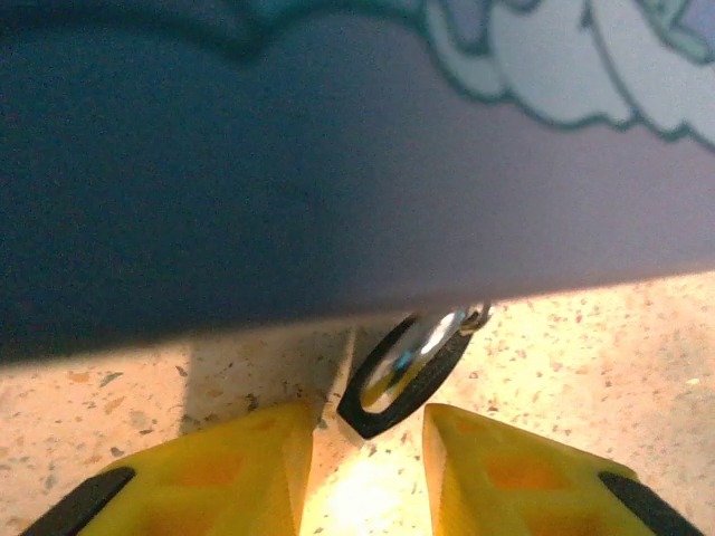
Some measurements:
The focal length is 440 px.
> Range to the padlock @ 404,374? Answer in centimeters.
8.4
> How far does the point at 407,380 sit from the padlock @ 404,374? Answer in centimeters.
0.3
> Tell me if the point at 69,510 is farther away than the point at 391,376.
no
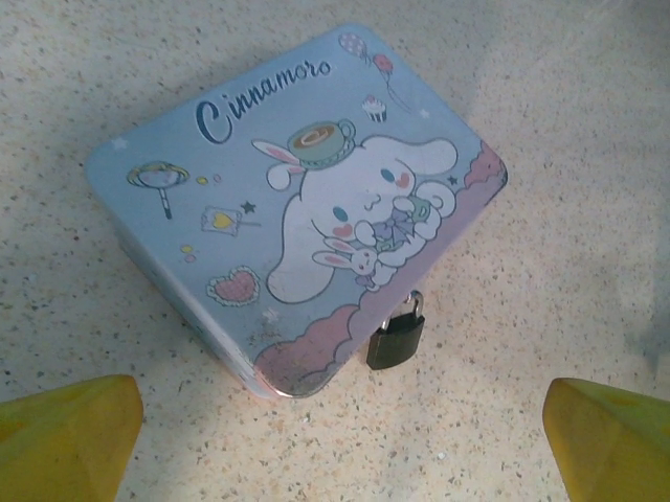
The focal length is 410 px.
> Range to the point at 652,150? Answer in centimeters.
40.6
> How far does the pale blue cartoon tin @ 294,200 sit from the point at 305,380? Answer in centimeters.
7.5
> Tell me if the padlock @ 397,337 is farther away than the pale blue cartoon tin @ 294,200.
yes
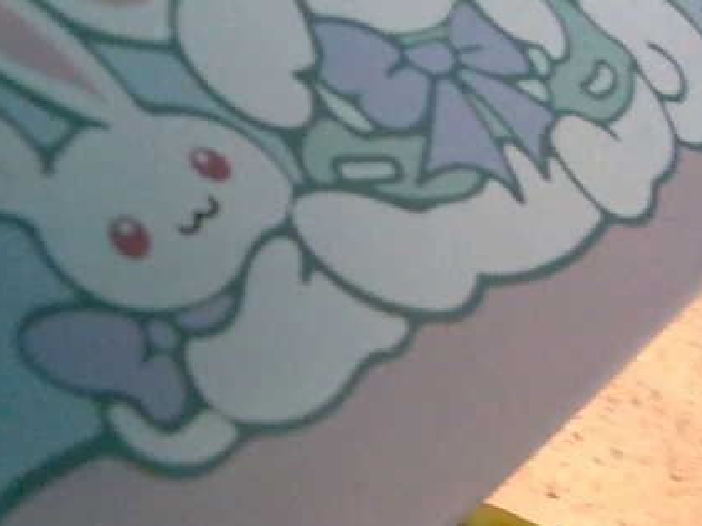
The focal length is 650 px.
> Range to the point at 56,426? Answer in centimeters.
4.2
> How far does the point at 56,426 sit from the point at 686,407? Answer in centimeters.
20.2
> Tell me if the point at 686,407 is farther away than the point at 149,342.
yes
